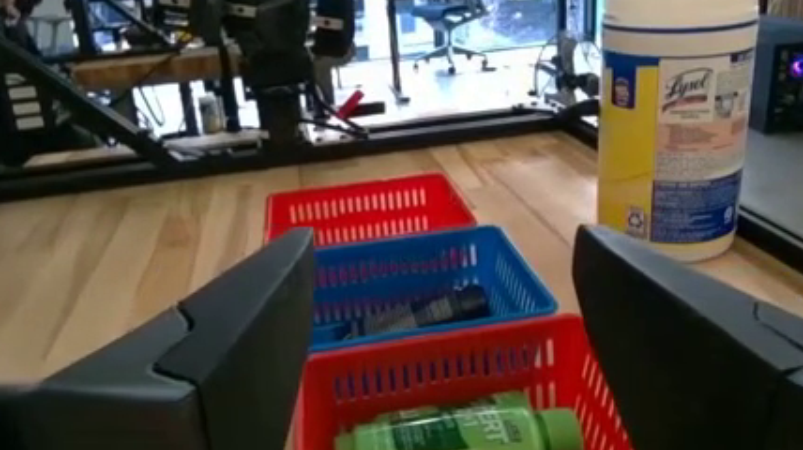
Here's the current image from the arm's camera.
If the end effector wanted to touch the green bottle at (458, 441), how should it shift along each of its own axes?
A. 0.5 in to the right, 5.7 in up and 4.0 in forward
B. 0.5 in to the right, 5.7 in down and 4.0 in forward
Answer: B
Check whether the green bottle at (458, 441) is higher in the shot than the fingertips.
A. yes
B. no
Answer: B
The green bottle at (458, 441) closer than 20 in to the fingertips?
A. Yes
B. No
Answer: A
